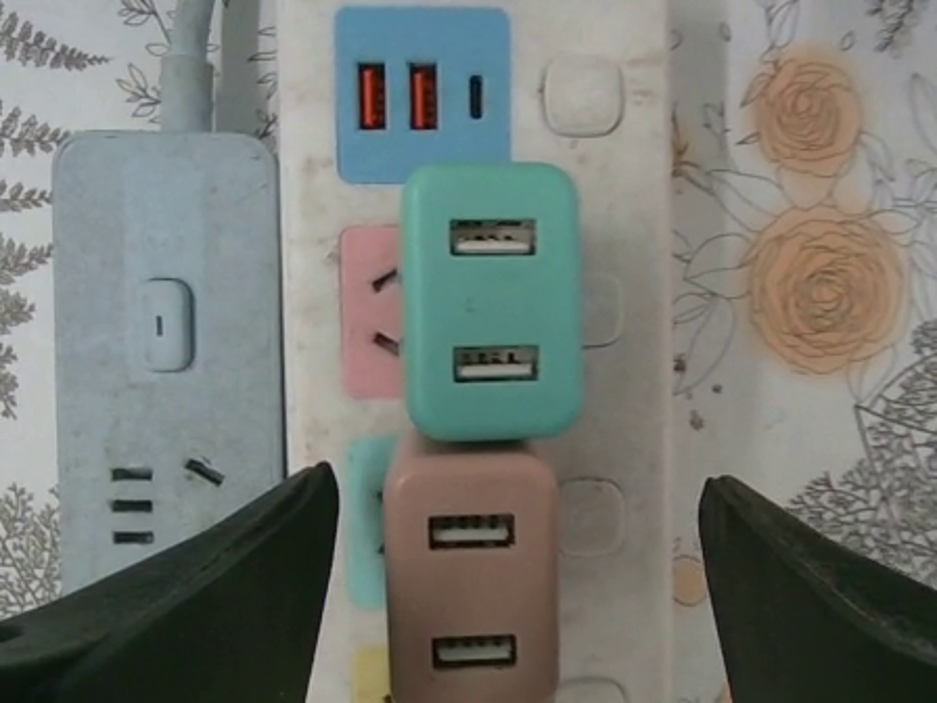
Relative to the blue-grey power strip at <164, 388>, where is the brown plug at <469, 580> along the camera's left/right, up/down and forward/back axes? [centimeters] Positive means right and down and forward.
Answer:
(6.3, 2.8, -4.2)
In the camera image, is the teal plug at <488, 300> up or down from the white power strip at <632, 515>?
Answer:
up
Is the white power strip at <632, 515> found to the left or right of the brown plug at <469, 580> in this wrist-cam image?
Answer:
right
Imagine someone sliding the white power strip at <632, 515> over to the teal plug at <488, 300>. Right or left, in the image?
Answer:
left
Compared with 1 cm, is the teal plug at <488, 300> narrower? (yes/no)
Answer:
no
